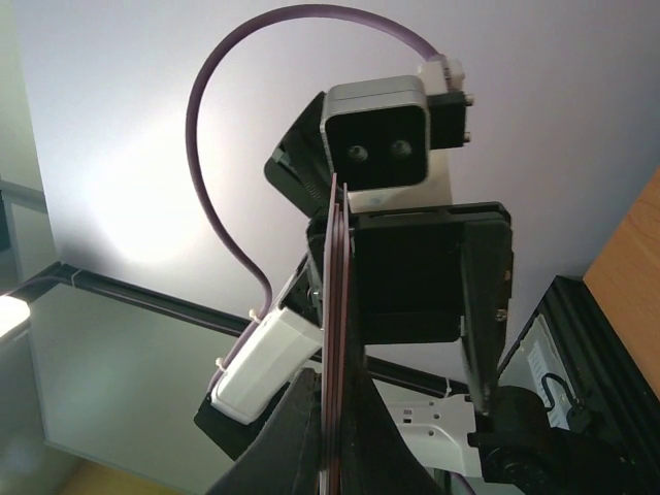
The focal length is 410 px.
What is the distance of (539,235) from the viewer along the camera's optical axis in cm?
61.5

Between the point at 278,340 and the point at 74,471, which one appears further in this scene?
the point at 74,471

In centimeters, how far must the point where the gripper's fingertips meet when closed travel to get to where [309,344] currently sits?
25.3

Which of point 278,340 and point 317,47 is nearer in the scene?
point 278,340

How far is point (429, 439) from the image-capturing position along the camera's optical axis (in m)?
0.386

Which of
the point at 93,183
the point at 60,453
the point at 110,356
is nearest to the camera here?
the point at 93,183

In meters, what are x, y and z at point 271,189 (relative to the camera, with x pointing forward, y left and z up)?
(0.648, 0.093, 0.090)

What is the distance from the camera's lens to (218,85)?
22.92 inches

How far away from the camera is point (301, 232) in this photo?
2.225 feet

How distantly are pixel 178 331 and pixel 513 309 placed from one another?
2.459 ft

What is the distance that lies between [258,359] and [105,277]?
626 mm

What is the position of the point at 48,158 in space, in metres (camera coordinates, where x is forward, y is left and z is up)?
(0.721, 0.507, 0.158)

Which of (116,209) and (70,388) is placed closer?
(116,209)

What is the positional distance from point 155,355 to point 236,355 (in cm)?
77.2

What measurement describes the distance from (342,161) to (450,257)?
0.068 metres

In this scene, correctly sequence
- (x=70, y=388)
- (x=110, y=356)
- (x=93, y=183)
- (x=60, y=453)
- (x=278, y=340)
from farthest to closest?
1. (x=60, y=453)
2. (x=70, y=388)
3. (x=110, y=356)
4. (x=93, y=183)
5. (x=278, y=340)

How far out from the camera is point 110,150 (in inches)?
26.81

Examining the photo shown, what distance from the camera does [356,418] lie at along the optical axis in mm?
66

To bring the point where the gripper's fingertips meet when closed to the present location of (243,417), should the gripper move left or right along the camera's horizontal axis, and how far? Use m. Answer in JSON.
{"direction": "left", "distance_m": 0.090}

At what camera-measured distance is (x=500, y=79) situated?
52.4cm

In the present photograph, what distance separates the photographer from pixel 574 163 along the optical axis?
21.80 inches

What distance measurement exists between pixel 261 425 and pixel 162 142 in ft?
1.534

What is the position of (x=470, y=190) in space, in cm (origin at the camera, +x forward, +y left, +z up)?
(60.5, -21.2, 8.3)

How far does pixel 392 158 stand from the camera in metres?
0.167

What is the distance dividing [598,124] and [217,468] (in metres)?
1.356

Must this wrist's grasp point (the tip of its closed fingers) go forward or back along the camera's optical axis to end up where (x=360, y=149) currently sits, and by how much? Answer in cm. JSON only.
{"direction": "forward", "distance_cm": 7.1}

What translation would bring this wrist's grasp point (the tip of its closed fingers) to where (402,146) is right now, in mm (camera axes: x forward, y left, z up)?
(67, -28, 72)
